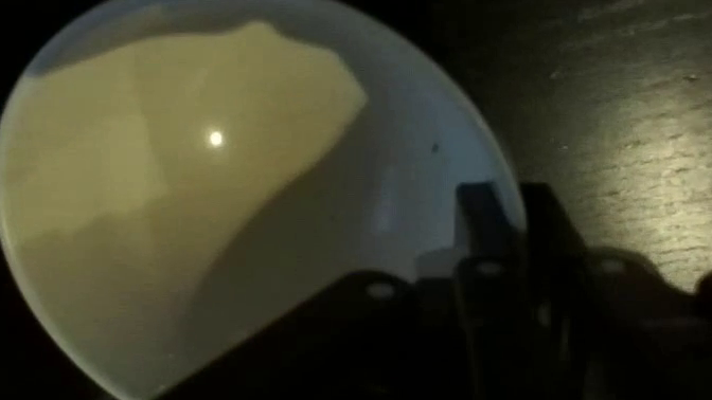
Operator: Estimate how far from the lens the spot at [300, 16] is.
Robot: Roughly 6.3 in
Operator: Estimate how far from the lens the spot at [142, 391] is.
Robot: Roughly 7.7 in
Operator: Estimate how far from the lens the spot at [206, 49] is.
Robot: Roughly 6.8 in
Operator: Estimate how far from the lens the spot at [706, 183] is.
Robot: Roughly 9.2 in
